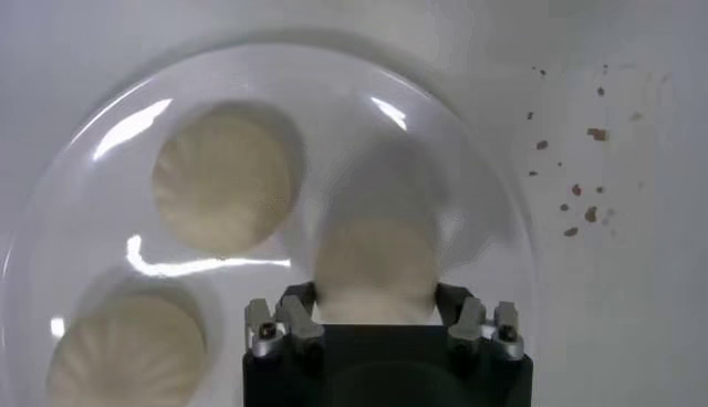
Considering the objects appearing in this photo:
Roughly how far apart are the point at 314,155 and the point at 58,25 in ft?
0.606

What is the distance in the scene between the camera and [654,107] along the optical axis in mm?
256

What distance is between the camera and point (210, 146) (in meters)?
0.223

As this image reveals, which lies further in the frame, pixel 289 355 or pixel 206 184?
pixel 206 184

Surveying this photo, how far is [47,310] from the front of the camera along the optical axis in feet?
0.742

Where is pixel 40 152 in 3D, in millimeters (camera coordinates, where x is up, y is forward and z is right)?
(35, 234, -207)

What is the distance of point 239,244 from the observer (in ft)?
0.752

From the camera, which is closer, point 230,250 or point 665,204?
point 230,250

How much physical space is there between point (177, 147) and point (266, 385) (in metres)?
0.158

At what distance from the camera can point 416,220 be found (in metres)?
0.245

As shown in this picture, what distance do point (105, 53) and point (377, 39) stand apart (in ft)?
0.587

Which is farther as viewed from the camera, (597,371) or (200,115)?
(597,371)

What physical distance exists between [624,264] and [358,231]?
0.197m

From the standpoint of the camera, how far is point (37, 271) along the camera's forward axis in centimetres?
22.2

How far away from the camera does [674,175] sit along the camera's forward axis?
0.259 m

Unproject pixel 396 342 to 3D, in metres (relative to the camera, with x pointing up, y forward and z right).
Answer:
(-0.059, 0.155, 0.017)

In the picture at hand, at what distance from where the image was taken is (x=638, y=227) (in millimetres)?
259

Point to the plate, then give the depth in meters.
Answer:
[443, 122], 0.233 meters
